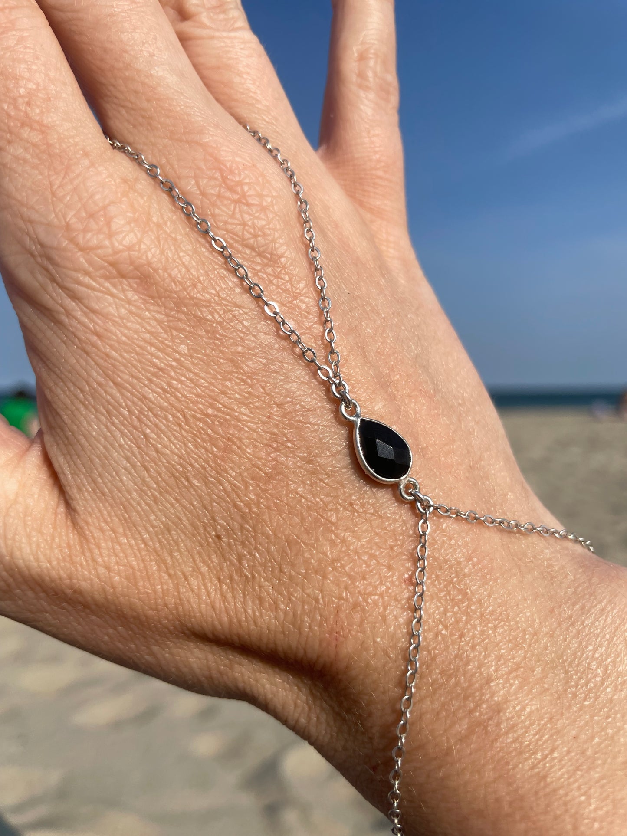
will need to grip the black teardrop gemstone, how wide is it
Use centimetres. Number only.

0.8

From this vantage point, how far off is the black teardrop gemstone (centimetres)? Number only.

14.2

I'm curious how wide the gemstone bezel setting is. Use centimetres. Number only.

0.8

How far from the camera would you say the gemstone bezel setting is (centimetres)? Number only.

14.1

